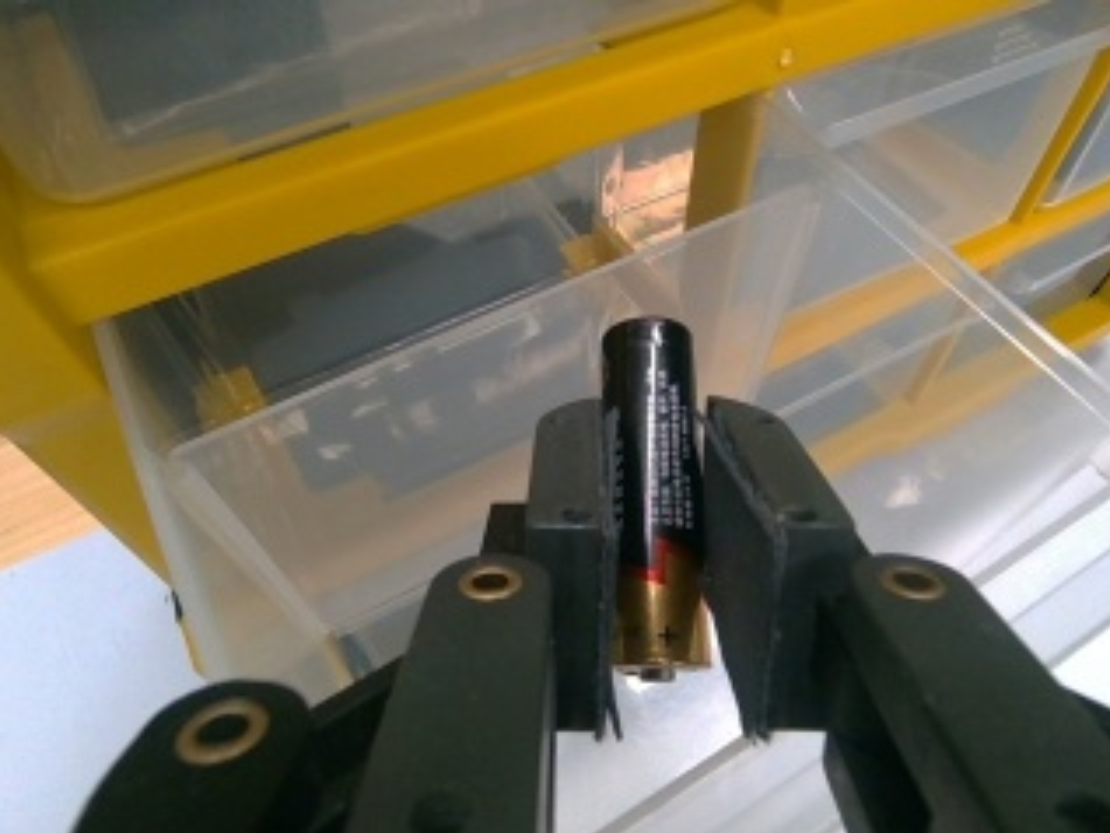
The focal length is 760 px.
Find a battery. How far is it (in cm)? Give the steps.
Location: (649, 393)
Opposite edges: (647, 319), (662, 679)
Size in pixels = sqrt((662 - 647)^2 + (679 - 319)^2) = 360 px
Actual size: about 4.9 cm
Depth = focal length * actual size / size in pixels = 760 * 4.9 / 360 = 10.3 cm
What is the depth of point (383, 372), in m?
0.116
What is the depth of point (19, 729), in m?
0.267
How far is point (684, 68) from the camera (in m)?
0.123
